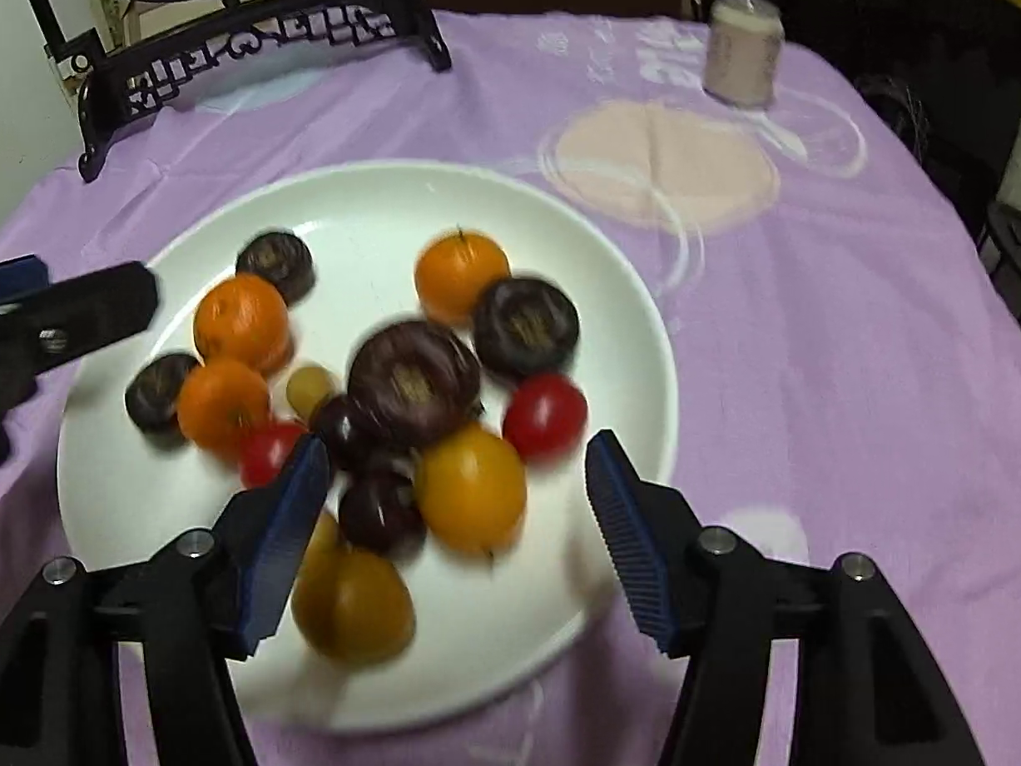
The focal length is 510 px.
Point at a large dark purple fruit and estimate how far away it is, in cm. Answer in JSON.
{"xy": [413, 374], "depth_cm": 15.0}
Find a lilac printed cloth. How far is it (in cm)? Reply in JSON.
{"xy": [862, 400], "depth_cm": 17.5}
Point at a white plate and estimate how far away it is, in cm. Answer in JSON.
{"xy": [488, 626], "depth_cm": 13.5}
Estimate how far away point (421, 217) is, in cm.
26.2
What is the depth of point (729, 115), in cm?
34.6
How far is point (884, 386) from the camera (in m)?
0.18
